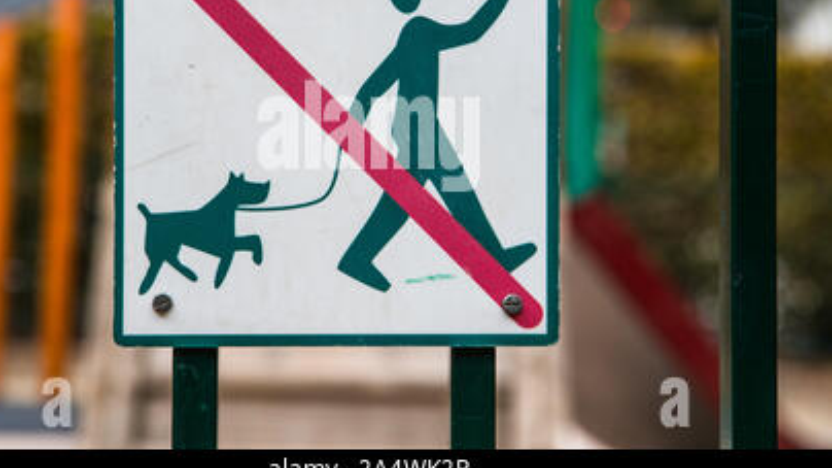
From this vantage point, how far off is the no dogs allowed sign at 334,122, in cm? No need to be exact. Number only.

72

